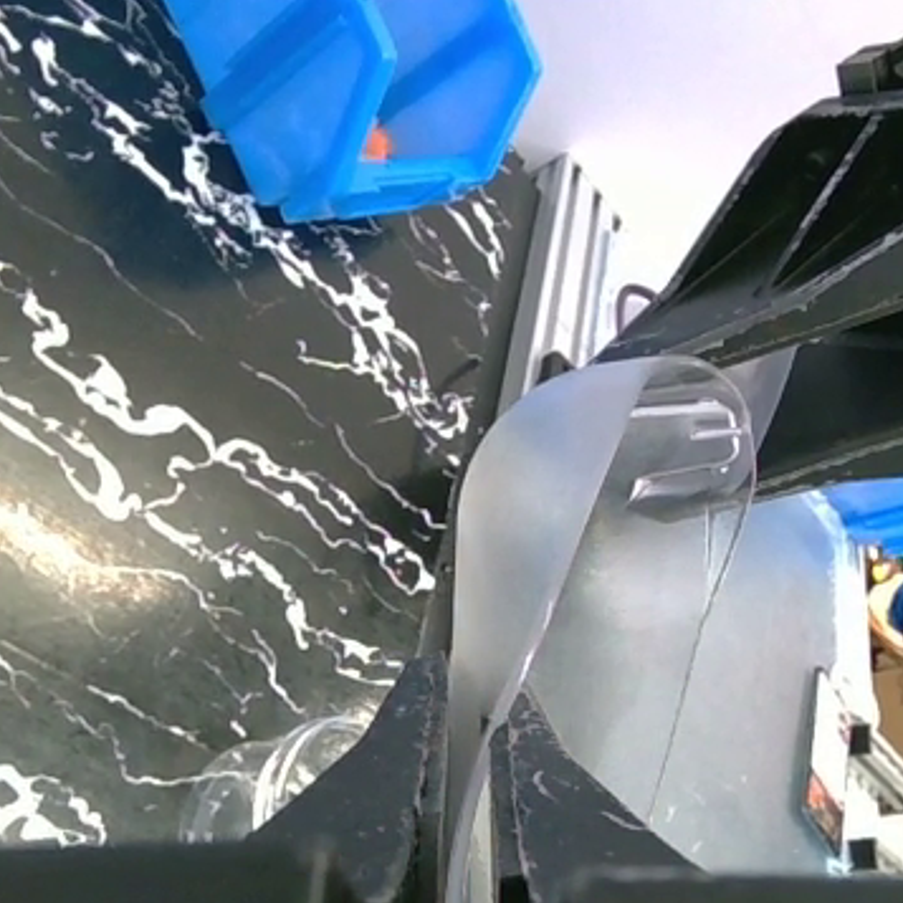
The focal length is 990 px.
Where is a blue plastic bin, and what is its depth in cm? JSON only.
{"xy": [317, 41], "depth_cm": 44.4}
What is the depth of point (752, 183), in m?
0.215
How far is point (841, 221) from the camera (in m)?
0.199
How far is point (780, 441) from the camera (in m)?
0.206
